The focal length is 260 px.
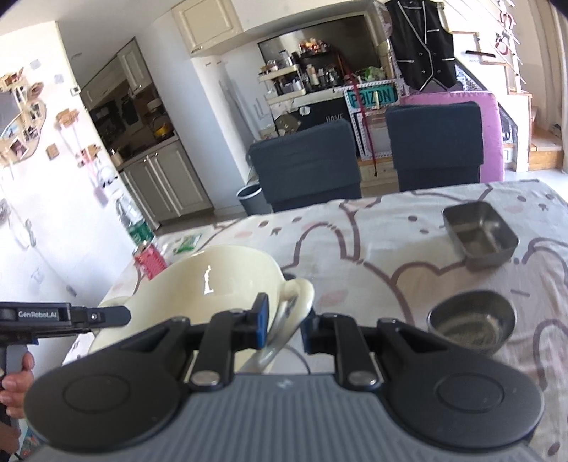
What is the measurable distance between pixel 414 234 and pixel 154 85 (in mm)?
2470

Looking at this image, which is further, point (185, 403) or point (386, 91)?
point (386, 91)

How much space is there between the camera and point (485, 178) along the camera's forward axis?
4.915 feet

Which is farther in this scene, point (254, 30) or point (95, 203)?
point (254, 30)

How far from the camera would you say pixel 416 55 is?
1296 millimetres

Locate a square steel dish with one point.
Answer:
[479,236]

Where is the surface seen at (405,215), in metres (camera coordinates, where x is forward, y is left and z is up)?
(0.500, -0.248, 0.053)

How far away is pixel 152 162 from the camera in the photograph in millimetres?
2407

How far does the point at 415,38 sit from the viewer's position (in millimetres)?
1222

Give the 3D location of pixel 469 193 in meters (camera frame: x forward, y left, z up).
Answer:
(0.475, -0.411, 0.106)

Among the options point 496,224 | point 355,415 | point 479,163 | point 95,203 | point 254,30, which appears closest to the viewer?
point 355,415

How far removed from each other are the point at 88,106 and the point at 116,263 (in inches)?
94.11

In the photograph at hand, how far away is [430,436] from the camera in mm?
35

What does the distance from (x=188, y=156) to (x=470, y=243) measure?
237.7cm

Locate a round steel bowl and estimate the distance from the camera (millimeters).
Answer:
(472, 321), 269 millimeters

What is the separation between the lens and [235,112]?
226.8 cm

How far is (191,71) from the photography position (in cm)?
171.5

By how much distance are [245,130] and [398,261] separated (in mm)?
2384

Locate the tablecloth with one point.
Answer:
[373,242]

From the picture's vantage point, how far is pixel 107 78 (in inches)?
73.91
